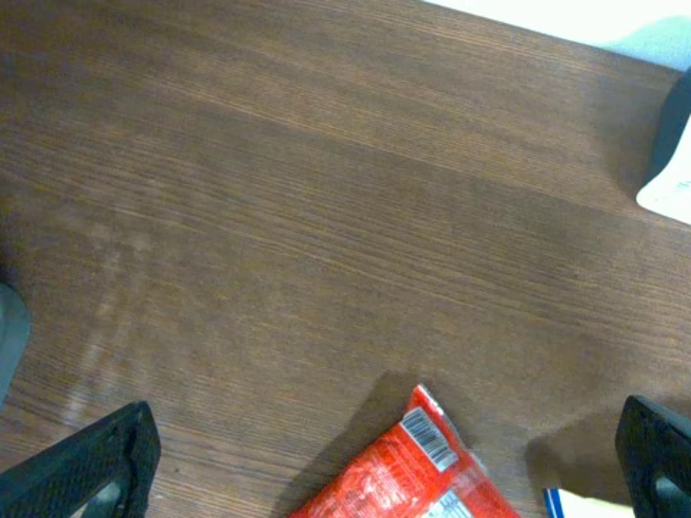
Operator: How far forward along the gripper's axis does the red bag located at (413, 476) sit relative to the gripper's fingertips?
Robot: I'd say 13.6 cm.
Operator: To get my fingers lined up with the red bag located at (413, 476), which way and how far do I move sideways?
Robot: 1.4 cm to the right or so.
